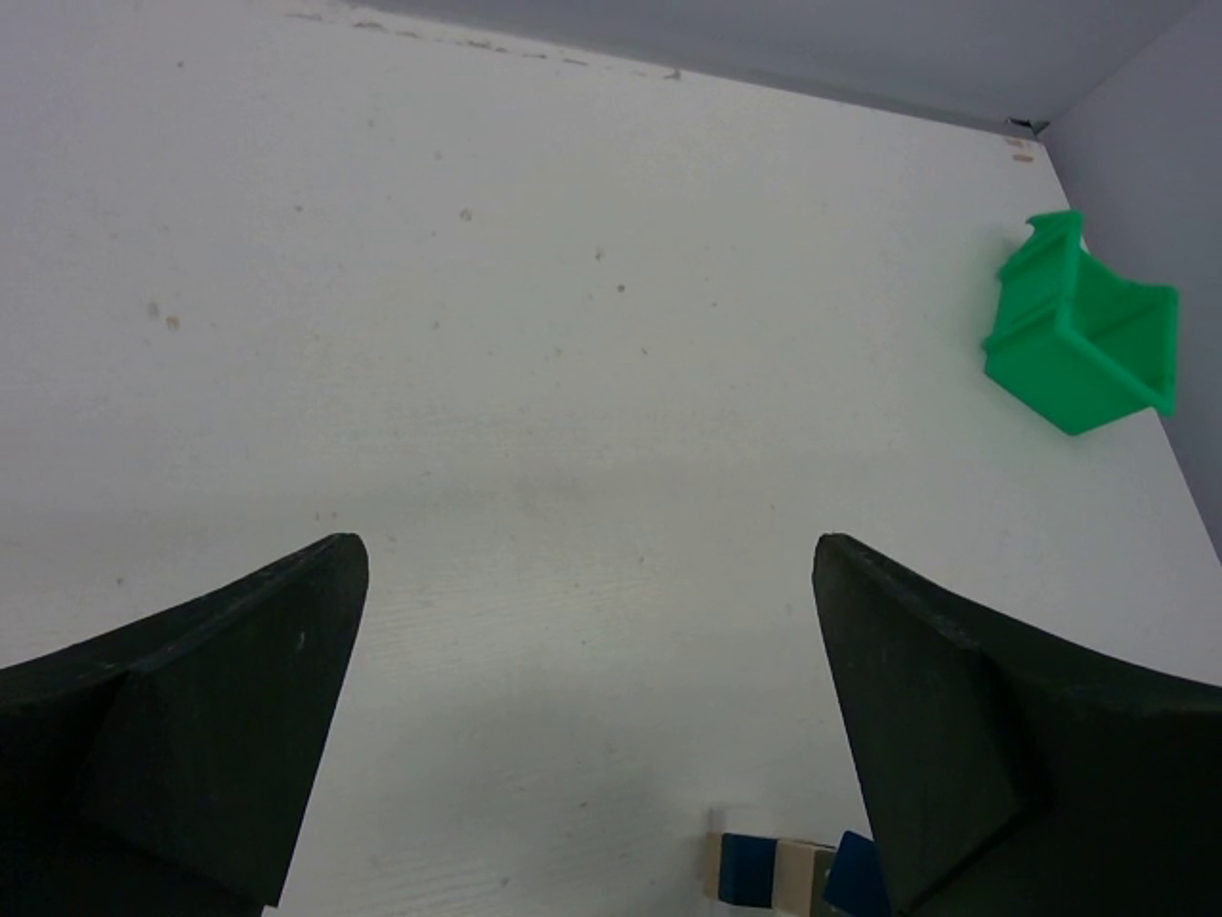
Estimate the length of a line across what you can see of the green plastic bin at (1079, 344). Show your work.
Physical span ≈ 18.2 cm
Opposite edges: (1001, 269), (1173, 403)
Span in pixels = √((1173 − 1001)² + (403 − 269)²) = 218 px
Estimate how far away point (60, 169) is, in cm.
38.1
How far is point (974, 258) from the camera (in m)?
0.667
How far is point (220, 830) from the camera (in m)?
0.098
